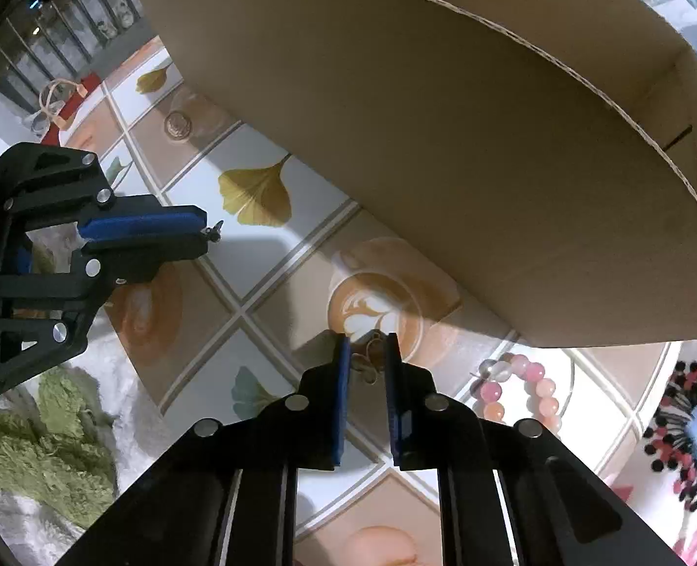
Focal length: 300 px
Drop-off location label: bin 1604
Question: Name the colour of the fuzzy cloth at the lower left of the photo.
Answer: The fuzzy cloth at the lower left is green.

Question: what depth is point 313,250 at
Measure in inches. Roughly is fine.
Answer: 6 inches.

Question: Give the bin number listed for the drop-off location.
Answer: The drop-off location is bin 1604.

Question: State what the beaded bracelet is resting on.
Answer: The tile-patterned tabletop.

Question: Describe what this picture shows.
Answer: Two black robot grippers with blue-lined fingers reach over a surface with a tile pattern of leaves and coffee cups, where a beaded bracelet and small jewellery-like items lie near an open cardboard box.

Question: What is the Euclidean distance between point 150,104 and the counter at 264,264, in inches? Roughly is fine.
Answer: 8 inches.

